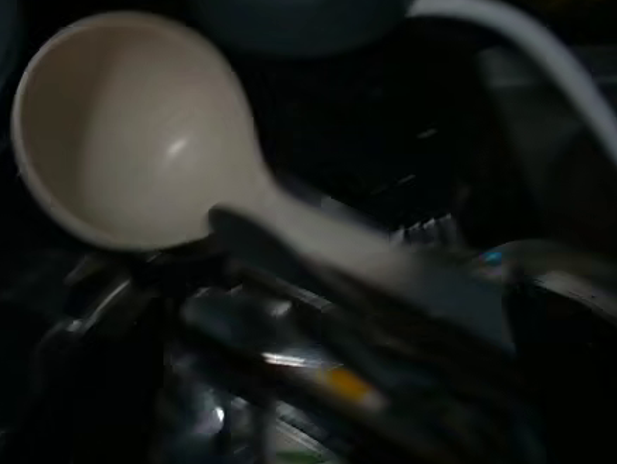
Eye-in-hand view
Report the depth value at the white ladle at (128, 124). The white ladle at (128, 124) sits about 18.3cm away.
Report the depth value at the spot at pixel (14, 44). The spot at pixel (14, 44) sits about 23.3cm away.
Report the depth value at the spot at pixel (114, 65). The spot at pixel (114, 65) sits about 18.0cm away.
